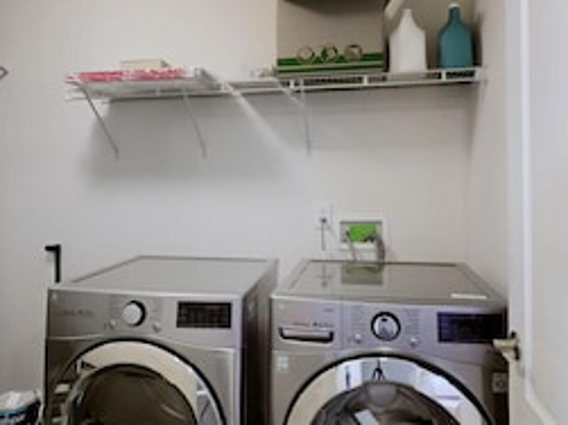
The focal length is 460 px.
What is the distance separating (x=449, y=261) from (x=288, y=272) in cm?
66

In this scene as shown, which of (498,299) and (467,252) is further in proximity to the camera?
(467,252)

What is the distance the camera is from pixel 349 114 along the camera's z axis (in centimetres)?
191

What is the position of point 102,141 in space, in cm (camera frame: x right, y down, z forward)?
(-85, -34, 209)

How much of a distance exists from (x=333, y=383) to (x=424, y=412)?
282mm

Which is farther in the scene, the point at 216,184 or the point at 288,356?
the point at 216,184

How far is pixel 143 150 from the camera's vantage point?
207 cm

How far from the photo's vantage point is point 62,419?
1.45 metres

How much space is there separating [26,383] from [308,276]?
4.98 feet

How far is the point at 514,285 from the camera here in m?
1.04

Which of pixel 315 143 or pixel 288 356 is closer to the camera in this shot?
pixel 288 356

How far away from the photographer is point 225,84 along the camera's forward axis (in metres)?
1.80

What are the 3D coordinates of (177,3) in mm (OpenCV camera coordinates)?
(-484, -947, 1970)

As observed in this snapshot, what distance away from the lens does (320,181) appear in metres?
1.96

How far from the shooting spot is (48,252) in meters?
2.13

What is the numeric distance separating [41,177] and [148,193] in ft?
1.76

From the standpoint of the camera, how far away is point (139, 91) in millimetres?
1912

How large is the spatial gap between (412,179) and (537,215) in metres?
1.00

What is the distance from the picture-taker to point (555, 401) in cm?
86

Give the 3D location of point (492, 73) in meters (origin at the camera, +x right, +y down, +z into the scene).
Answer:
(0.69, -0.47, 1.53)

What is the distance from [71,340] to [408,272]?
118 centimetres
